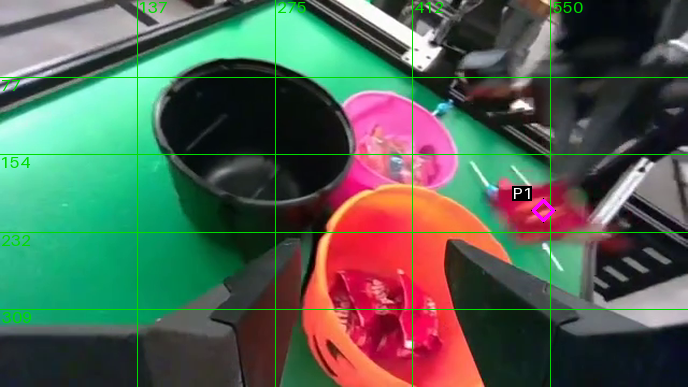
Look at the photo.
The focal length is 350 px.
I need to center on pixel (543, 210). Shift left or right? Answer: right
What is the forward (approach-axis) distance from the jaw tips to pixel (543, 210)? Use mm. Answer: 113 mm
